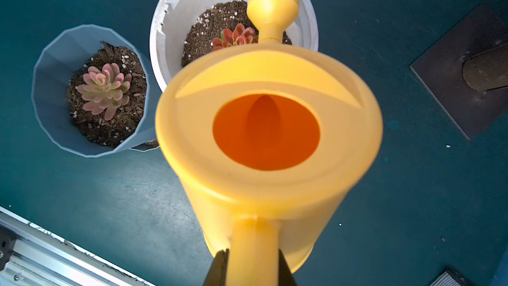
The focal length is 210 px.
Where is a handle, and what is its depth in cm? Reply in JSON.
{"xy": [251, 273], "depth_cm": 5.5}
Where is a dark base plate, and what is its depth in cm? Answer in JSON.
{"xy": [474, 108], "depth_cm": 34.1}
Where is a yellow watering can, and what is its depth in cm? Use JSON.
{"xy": [310, 117], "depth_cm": 8.7}
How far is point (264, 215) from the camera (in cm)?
6.3
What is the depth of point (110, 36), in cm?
25.2
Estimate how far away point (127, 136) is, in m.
0.277
